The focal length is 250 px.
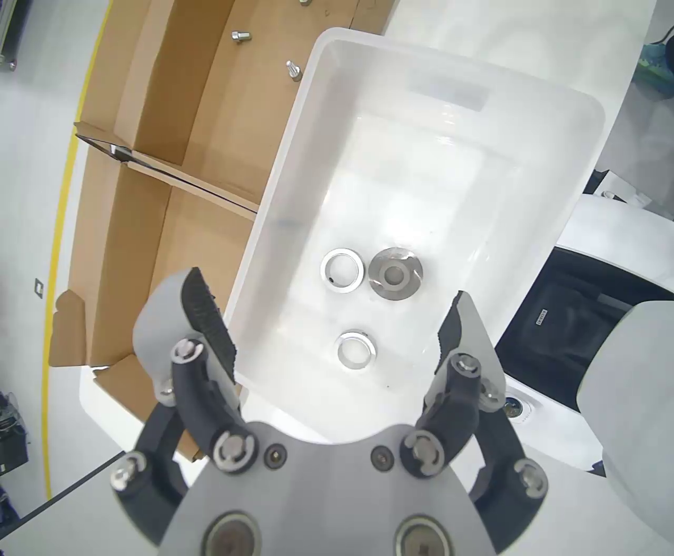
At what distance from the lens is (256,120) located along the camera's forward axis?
0.982 feet

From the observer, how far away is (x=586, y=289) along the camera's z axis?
1.834 feet

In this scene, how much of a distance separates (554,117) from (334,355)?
277 mm

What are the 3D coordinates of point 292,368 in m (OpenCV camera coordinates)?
(-0.043, 0.105, 0.301)

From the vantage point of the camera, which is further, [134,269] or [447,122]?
[134,269]

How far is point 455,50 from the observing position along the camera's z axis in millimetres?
230

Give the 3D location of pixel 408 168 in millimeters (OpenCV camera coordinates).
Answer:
(82, -115, 254)

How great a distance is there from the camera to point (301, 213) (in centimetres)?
26.7

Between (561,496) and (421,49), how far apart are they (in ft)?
3.786

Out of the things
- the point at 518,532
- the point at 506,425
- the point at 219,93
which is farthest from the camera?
the point at 219,93

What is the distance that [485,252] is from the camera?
24.3 centimetres

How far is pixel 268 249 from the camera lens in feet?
0.774

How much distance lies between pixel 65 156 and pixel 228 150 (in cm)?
201.9

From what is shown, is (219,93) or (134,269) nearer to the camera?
(219,93)

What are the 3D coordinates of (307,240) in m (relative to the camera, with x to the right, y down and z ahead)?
(-0.024, -0.047, 0.294)

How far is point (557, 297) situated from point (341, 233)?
2.083 feet

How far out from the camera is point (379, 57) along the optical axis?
0.176m

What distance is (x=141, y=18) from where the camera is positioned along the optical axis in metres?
0.358

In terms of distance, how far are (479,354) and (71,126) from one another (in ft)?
7.664

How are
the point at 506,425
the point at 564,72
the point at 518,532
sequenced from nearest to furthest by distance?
the point at 518,532 < the point at 506,425 < the point at 564,72

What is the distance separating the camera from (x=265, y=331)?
306 millimetres

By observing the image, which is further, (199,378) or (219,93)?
(219,93)

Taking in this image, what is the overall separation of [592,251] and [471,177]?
472 millimetres
